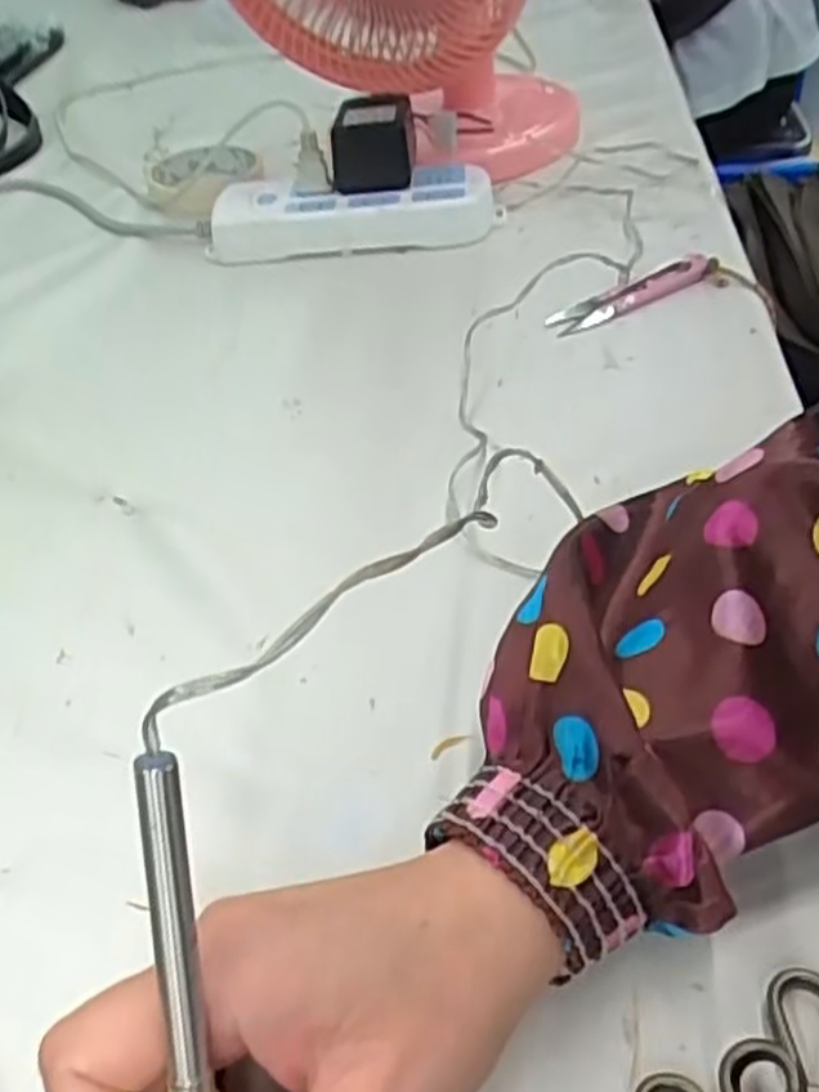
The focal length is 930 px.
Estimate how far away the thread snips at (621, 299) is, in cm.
52.1
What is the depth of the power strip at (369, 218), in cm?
62.9
